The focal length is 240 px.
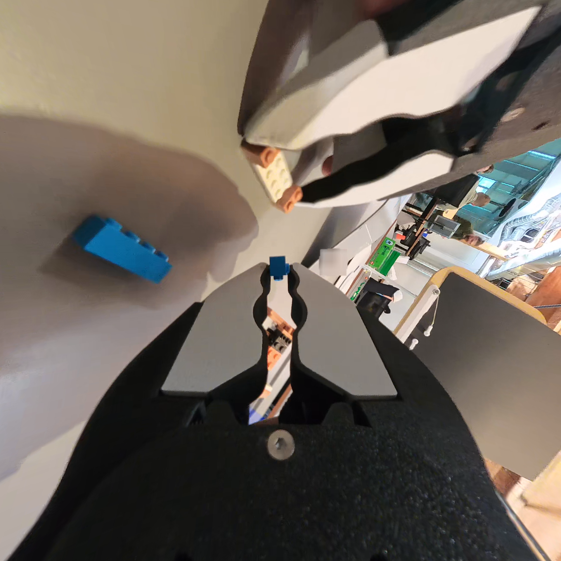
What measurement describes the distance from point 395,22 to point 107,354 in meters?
0.166

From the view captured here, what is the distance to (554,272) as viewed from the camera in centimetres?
432.1

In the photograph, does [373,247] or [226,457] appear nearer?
[226,457]

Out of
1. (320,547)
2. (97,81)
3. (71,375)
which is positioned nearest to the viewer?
(320,547)

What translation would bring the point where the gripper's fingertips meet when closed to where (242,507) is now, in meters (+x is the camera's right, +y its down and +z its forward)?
(-0.006, 0.048, -0.103)

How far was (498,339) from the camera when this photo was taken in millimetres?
475

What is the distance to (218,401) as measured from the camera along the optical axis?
61mm

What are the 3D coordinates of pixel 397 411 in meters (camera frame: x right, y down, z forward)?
(0.030, 0.034, 0.060)

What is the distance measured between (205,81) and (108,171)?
46 millimetres

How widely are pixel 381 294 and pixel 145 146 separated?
298.9cm

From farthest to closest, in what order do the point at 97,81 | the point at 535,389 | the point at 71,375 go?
the point at 535,389
the point at 71,375
the point at 97,81

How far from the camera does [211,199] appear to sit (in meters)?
0.112

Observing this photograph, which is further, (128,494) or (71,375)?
(71,375)

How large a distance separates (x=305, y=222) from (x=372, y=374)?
0.511 feet

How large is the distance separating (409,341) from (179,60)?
55.7 cm

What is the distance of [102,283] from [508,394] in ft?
2.303

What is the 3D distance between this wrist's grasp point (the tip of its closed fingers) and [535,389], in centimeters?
66.1

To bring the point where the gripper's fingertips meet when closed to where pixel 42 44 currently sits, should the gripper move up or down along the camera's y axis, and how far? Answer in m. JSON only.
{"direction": "up", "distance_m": 0.044}

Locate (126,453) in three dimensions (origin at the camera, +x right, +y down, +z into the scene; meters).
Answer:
(-0.034, 0.038, 0.051)

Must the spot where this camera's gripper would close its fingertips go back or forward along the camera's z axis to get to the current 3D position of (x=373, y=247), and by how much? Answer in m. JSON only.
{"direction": "forward", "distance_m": 0.437}

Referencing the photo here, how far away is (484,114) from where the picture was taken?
0.104 meters

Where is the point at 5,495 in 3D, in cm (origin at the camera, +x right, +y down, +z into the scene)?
(-12.7, 10.0, 10.9)

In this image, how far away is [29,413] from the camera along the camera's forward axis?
96mm

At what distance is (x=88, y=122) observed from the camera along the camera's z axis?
0.064 m

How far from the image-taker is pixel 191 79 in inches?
3.07

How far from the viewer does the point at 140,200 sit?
86 millimetres
